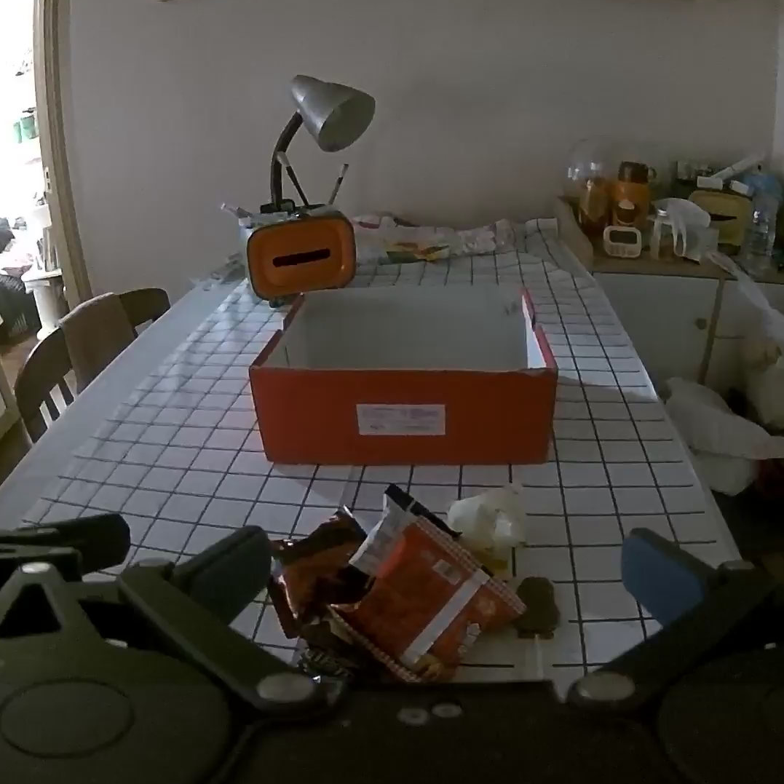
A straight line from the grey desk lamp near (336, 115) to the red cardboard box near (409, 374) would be 0.665 metres long.
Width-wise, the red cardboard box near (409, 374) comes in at 0.272 metres.
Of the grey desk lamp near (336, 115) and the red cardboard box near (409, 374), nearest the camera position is the red cardboard box.
